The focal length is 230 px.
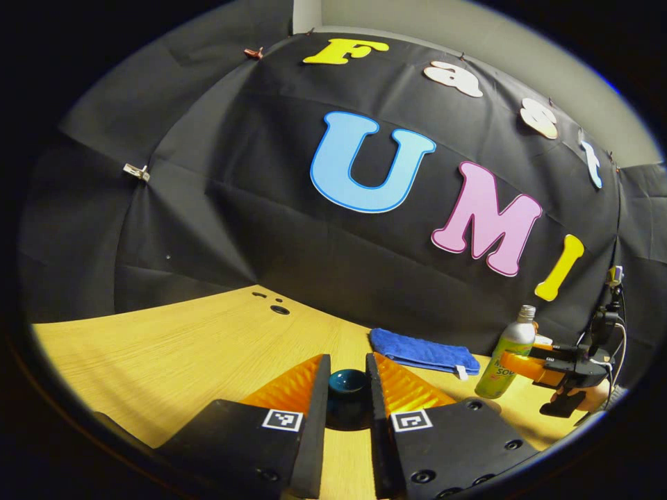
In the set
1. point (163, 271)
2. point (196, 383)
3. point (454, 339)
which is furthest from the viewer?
point (454, 339)

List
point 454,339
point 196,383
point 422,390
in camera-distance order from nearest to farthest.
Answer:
1. point 422,390
2. point 196,383
3. point 454,339

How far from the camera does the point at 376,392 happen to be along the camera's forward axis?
3.30 inches

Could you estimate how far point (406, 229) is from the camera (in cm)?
62.1

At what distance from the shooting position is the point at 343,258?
2.191 ft

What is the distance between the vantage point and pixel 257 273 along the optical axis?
0.743m

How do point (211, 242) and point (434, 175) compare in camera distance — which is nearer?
point (434, 175)

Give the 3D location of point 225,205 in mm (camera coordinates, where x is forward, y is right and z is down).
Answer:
(662, -355, -163)

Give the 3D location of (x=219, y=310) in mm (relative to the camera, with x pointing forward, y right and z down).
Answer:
(424, -247, 145)

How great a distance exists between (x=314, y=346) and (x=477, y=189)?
68.3 cm

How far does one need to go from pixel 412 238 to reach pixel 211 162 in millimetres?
704

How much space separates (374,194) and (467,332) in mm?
621

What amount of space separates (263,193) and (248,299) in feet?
1.181

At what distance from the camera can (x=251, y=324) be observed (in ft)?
1.402

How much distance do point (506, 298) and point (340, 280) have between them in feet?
1.929

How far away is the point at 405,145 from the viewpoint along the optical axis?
60.2 cm

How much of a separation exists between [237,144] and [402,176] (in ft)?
1.809

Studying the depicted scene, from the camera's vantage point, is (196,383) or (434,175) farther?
(434,175)

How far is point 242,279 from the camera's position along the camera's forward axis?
734 millimetres

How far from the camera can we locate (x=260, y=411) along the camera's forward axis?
0.060 m

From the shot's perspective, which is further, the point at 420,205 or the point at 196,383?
the point at 420,205

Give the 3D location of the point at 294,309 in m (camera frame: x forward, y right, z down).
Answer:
(0.656, -0.120, 0.203)

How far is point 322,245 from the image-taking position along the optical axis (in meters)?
0.671
